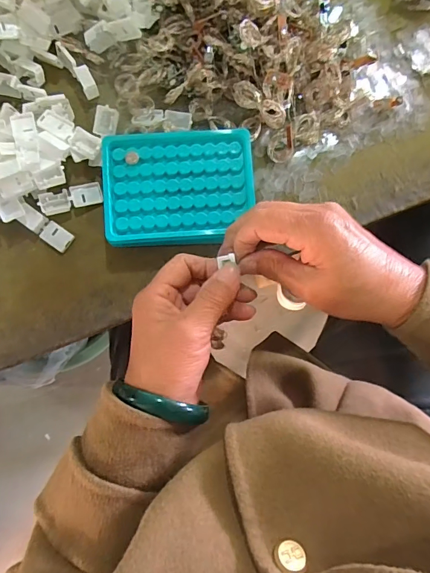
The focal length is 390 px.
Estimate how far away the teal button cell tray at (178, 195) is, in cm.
34.9
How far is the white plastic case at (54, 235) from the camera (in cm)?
35.4
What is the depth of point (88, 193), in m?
0.355
